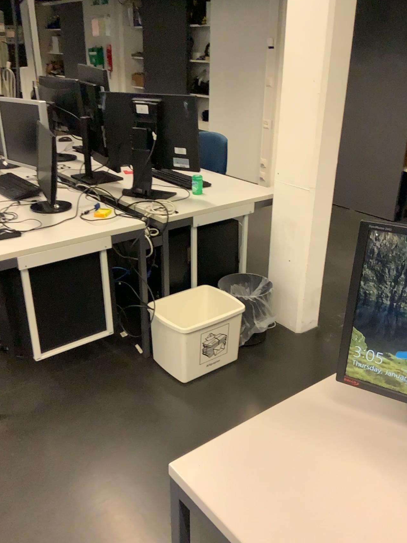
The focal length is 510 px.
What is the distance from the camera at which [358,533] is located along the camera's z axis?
0.86m

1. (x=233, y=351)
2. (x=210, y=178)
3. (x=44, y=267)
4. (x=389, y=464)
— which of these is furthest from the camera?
(x=210, y=178)

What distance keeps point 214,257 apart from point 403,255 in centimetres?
185

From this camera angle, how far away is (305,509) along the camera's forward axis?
90 centimetres

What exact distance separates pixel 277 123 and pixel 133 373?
1.45 meters

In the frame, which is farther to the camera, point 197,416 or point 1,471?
point 197,416

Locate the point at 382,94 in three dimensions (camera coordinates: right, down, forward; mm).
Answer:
(1545, -1524, 4431)

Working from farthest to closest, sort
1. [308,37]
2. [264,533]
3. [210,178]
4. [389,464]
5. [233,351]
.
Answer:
[210,178] → [233,351] → [308,37] → [389,464] → [264,533]

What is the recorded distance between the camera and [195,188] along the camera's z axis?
284 cm

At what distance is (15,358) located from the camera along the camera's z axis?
2.44 m

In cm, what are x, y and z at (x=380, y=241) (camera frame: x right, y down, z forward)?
(34, -6, 98)

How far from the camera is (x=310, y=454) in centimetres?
102

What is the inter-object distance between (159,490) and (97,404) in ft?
1.90

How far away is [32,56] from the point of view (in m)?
4.55

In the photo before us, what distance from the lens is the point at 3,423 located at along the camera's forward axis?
2147 millimetres

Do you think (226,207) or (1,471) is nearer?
(1,471)

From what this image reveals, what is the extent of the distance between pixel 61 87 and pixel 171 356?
1.98m

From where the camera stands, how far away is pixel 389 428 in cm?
109

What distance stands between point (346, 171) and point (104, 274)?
10.5 feet

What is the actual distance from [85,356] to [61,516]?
0.98 metres

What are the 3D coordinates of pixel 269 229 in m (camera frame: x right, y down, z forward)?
(0.37, -0.23, 2.83)

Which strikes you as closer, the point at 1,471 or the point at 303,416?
the point at 303,416

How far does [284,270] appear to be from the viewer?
111 inches
